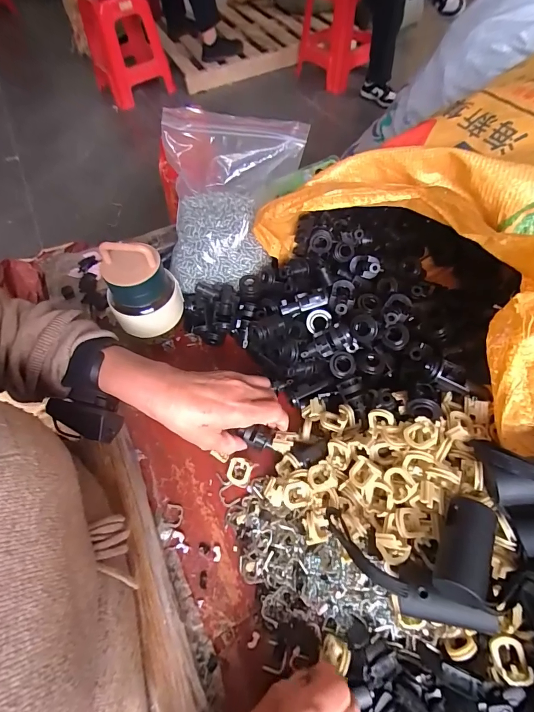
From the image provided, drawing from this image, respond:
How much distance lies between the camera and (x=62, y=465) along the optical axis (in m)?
0.23

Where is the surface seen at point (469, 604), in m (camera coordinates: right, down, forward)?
(0.133, 0.164, 0.260)

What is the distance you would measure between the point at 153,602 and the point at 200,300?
0.971ft

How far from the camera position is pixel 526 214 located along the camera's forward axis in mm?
296

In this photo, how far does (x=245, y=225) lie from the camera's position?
41.0 centimetres

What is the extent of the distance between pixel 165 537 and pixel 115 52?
8.560 feet

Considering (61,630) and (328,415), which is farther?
(328,415)

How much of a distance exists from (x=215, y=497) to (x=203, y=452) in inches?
1.78

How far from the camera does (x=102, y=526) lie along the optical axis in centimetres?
29.0

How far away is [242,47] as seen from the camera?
222.1 cm

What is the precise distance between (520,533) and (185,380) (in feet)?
0.92

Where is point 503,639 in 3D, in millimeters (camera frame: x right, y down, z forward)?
(171, 205, 288)

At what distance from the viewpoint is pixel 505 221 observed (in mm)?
302

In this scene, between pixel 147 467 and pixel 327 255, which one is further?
pixel 327 255

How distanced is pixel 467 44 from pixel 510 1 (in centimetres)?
9.3

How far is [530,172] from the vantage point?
0.28m

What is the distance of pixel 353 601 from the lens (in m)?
0.31

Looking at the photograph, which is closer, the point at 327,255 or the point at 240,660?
the point at 240,660

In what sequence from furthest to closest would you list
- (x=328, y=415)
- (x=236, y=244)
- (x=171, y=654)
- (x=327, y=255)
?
(x=327, y=255), (x=236, y=244), (x=328, y=415), (x=171, y=654)

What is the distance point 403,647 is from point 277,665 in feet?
0.32

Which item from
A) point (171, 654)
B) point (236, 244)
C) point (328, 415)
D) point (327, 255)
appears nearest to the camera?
point (171, 654)

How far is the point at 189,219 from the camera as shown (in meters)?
0.42

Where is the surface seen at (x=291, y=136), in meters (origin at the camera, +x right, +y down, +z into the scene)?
(0.027, -0.258, 0.411)
